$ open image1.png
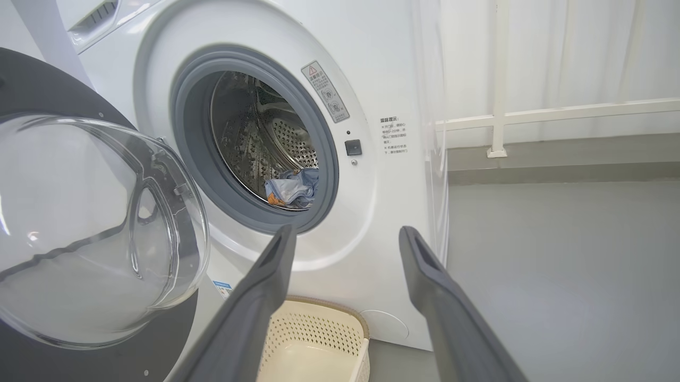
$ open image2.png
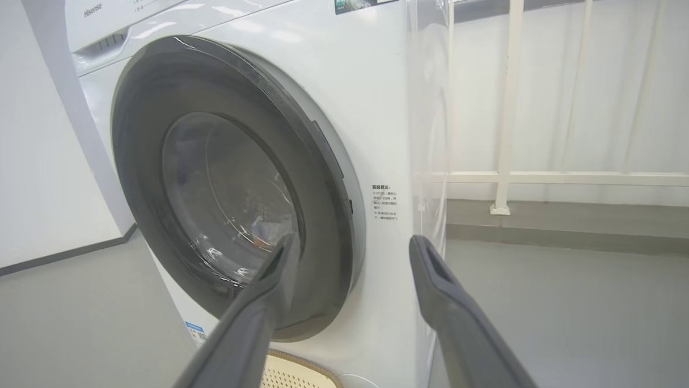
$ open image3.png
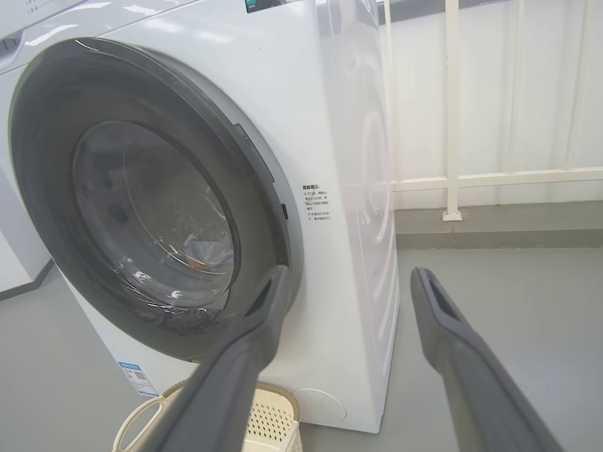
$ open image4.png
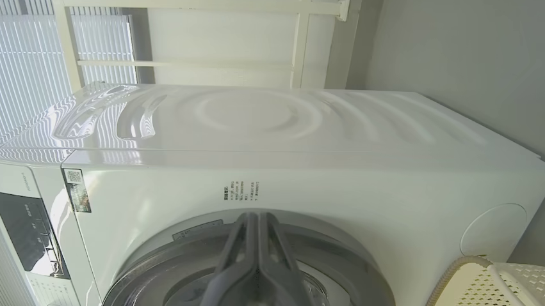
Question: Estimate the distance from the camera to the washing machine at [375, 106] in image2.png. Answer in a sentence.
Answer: From the lens, the washing machine at [375, 106] in image2.png is about 30.1 cm away.

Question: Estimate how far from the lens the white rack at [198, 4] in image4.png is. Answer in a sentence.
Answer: The z-distance from the camera to the white rack at [198, 4] in image4.png is 104.8 cm.

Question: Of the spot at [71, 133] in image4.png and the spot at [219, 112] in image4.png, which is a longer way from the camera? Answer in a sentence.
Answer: Between the spot at [71, 133] in image4.png and the spot at [219, 112] in image4.png, the greater distance from the camera belongs to the spot at [219, 112] in image4.png.

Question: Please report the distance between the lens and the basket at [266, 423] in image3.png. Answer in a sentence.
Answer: From the lens, the basket at [266, 423] in image3.png is about 56.2 cm away.

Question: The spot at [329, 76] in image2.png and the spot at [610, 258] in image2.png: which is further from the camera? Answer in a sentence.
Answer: Between the spot at [329, 76] in image2.png and the spot at [610, 258] in image2.png, the greater distance from the camera belongs to the spot at [610, 258] in image2.png.

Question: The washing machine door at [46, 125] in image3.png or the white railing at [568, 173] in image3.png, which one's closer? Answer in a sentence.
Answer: Depth-wise, of the white railing at [568, 173] in image3.png and the washing machine door at [46, 125] in image3.png, the nearer is the washing machine door.

